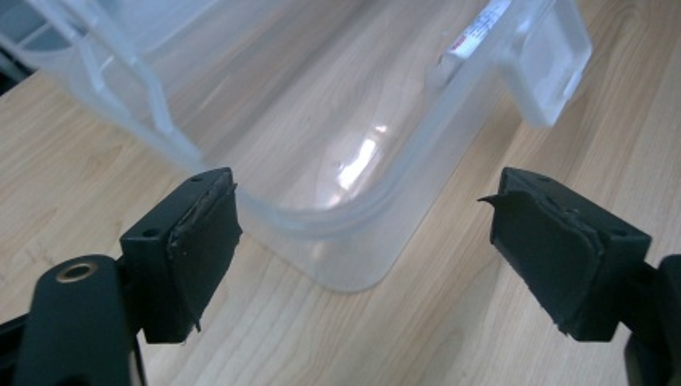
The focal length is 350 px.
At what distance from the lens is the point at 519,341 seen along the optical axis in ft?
0.576

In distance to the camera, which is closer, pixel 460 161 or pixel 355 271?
pixel 355 271

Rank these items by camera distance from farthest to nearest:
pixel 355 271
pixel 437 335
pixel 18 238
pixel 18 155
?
pixel 18 155
pixel 18 238
pixel 355 271
pixel 437 335

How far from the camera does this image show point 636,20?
280 millimetres

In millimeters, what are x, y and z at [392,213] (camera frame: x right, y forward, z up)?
(33, 222, -12)

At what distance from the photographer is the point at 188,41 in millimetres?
349

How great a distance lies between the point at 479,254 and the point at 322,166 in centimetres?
11.8

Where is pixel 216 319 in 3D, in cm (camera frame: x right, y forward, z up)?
(-7.3, 20.3, -7.4)

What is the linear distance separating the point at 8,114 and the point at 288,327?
1.159 ft

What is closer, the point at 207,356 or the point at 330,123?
the point at 207,356

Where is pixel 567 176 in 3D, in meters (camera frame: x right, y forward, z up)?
(0.144, 0.219, 0.011)

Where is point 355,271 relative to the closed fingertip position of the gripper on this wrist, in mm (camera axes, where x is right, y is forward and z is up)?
(-1, 94, -44)

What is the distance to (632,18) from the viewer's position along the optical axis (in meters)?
0.282

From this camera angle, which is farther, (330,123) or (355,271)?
(330,123)

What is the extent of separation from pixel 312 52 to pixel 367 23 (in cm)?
6.1

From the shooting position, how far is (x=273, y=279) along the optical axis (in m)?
0.211

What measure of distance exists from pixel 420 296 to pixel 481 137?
120mm

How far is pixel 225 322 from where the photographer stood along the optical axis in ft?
0.662

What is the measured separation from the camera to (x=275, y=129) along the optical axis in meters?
0.272

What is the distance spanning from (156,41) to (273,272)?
293 mm

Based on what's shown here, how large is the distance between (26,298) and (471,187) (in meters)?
0.300

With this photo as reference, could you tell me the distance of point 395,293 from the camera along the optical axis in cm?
19.7

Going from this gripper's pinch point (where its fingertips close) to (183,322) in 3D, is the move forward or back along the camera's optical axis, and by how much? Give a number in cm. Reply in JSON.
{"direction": "back", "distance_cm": 4.1}

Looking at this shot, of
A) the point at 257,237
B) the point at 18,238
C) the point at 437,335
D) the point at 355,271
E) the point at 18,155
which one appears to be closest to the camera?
the point at 437,335

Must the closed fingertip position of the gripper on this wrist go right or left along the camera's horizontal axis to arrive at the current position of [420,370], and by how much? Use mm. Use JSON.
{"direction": "right", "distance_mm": 30}

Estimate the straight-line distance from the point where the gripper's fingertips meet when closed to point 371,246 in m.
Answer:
0.106

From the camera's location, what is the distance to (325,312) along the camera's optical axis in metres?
0.197
